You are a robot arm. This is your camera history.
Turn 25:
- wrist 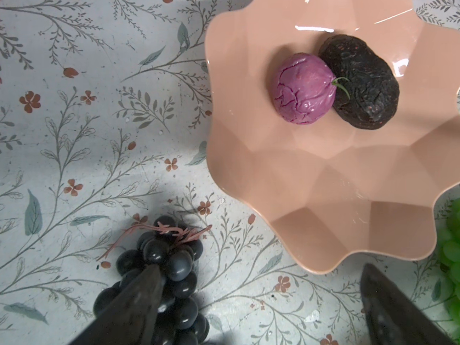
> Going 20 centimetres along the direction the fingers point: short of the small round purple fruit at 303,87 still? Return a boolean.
False
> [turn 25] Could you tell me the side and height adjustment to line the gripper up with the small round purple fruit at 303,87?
3.9 centimetres right and 3.8 centimetres up, roughly.
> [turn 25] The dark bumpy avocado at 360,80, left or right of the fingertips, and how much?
Best guess: 9.0 centimetres right.
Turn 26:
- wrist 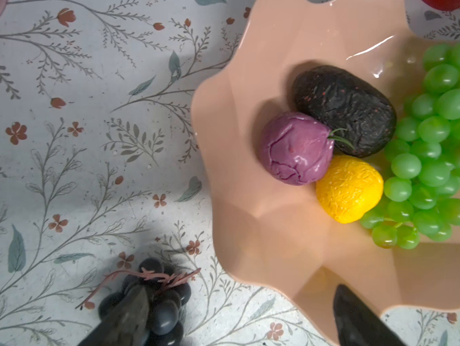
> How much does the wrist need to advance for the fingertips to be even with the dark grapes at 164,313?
About 2.9 centimetres, forward only.
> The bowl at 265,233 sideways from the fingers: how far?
Probably 2.3 centimetres right.
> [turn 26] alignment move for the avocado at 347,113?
Shift it 8.6 centimetres right and 4.4 centimetres up.
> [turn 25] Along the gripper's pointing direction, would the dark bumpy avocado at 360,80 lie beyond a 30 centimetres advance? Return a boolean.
False
